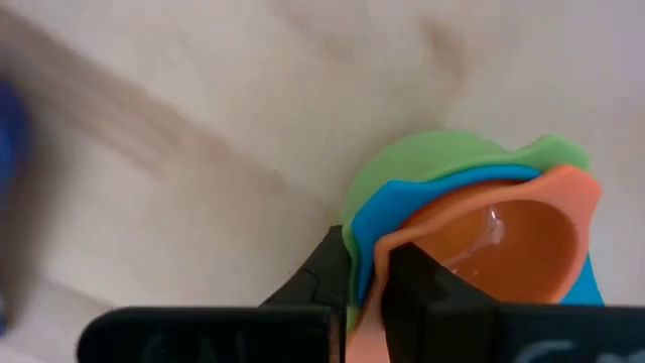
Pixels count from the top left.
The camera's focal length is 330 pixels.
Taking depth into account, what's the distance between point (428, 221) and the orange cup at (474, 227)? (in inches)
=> I get 1.3 in.
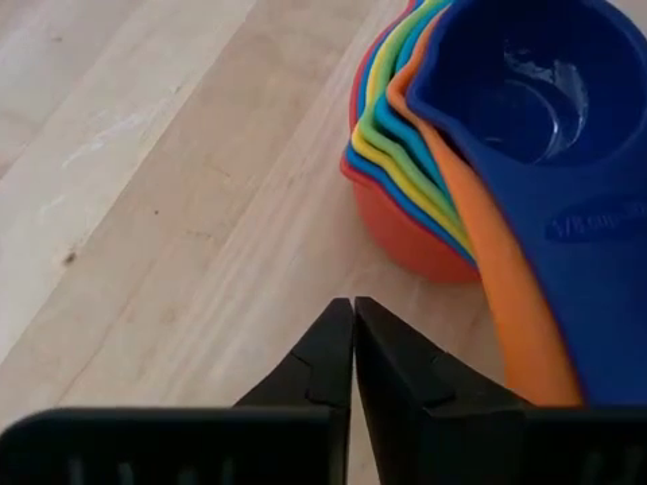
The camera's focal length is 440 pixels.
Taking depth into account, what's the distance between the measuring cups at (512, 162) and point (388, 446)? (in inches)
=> I get 2.6 in.
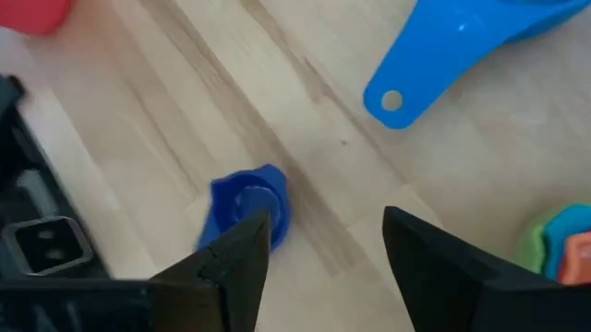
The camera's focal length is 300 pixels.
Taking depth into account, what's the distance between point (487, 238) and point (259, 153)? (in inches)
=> I get 5.7 in.
